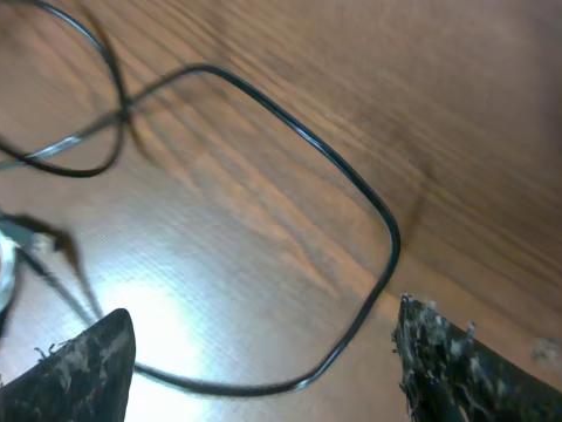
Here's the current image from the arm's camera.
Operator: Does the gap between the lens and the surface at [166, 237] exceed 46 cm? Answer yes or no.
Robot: No
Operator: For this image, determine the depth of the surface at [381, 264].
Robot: Roughly 22.1 cm
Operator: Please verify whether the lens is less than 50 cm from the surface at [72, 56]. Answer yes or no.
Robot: Yes
